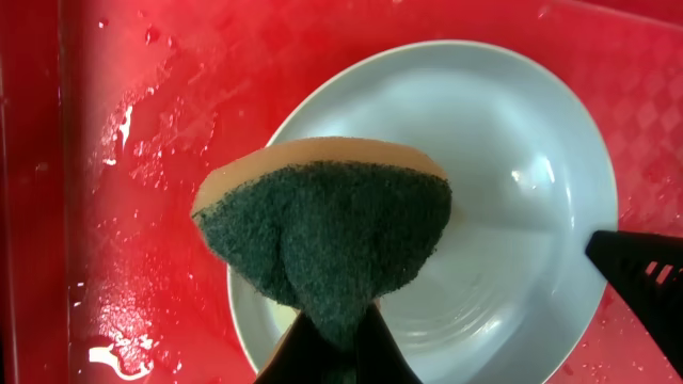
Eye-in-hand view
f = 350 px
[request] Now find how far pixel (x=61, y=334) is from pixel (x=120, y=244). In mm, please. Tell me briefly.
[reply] Just about 44 millimetres.
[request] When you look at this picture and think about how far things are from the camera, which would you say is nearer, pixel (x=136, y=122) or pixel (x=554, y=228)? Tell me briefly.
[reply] Pixel (x=136, y=122) is nearer the lens.
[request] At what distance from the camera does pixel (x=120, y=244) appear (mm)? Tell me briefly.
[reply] I'd estimate 141 millimetres.
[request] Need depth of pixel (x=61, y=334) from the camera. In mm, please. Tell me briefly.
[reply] It's about 141 millimetres away.
